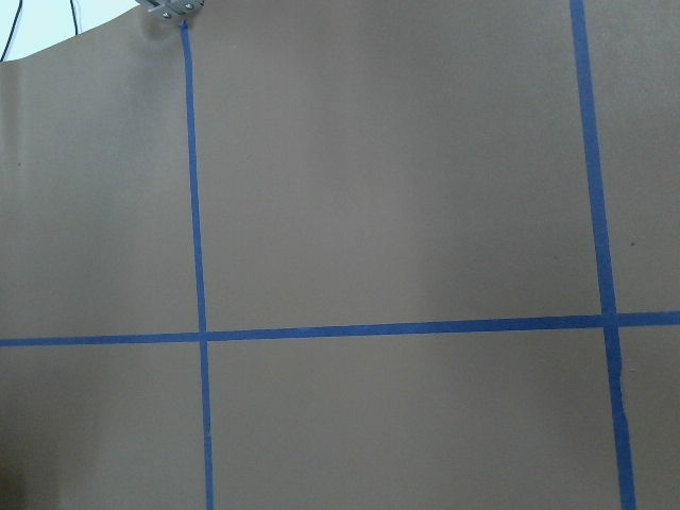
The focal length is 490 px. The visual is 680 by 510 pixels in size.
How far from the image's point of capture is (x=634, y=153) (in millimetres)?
375

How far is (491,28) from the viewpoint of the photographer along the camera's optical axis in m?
0.424

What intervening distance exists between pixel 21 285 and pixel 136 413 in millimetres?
266

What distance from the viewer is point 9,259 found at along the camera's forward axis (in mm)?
688

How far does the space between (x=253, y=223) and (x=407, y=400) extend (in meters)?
0.236

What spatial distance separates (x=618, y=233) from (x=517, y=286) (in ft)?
0.279

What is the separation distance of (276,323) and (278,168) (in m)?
0.160

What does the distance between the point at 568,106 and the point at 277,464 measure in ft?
1.393

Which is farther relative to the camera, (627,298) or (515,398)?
(515,398)

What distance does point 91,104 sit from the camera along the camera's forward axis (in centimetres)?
63.2

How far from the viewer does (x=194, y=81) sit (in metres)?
0.561

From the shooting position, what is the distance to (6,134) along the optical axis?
704 millimetres

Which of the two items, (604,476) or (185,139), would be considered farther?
(185,139)

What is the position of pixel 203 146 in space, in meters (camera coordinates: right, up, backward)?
(-0.154, 0.121, -0.551)

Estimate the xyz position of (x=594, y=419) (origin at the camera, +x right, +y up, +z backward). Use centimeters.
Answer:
(19.6, -12.8, -37.8)

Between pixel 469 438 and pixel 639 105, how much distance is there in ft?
0.981

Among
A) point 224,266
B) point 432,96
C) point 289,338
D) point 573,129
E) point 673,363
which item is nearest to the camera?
point 673,363

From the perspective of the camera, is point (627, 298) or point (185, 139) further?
point (185, 139)

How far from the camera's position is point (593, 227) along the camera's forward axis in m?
0.384

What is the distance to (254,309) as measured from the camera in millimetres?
513

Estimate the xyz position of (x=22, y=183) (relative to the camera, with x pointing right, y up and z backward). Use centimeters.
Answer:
(-44.4, 9.8, -68.4)

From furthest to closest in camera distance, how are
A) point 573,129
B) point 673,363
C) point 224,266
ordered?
point 224,266 → point 573,129 → point 673,363

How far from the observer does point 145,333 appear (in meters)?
0.575
